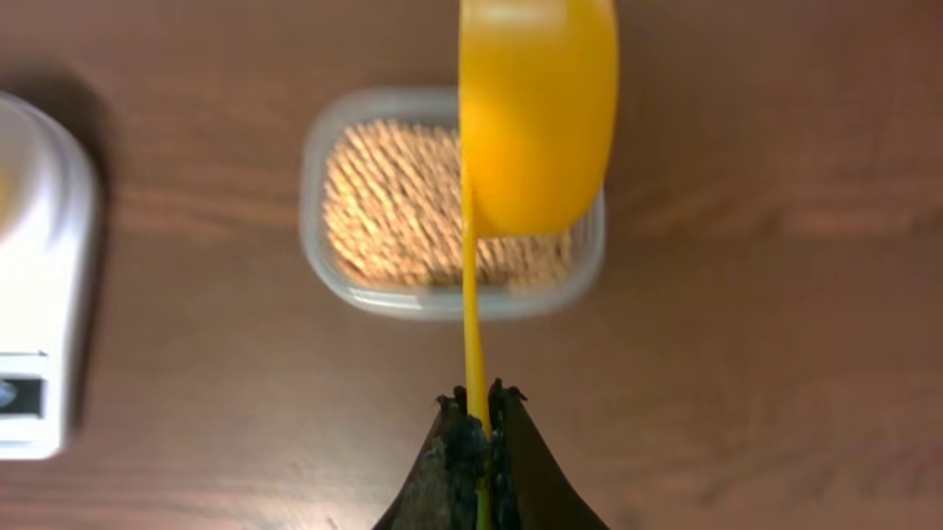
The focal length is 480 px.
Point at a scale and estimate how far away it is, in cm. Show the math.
Location: (50, 199)
Endpoints: (50, 119), (50, 455)
Apparent span = 455 − 119 = 336 px
Real span ≈ 20.5 cm
Depth = focal length × real span / apparent span = 480 × 20.5 / 336 = 29.3 cm
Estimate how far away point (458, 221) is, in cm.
27.4
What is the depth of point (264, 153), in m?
0.330
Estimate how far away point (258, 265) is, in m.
0.316
